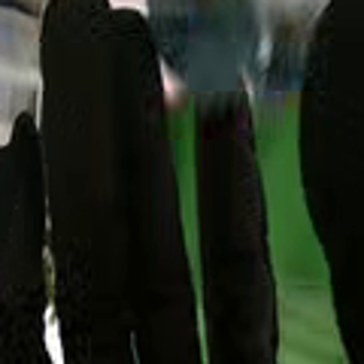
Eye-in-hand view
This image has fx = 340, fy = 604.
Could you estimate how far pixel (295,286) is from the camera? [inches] 44 in
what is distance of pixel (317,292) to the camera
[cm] 110 cm
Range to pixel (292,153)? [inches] 45 in
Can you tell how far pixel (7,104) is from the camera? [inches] 100 in
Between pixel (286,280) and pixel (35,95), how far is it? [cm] 210 cm
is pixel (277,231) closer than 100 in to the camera Yes
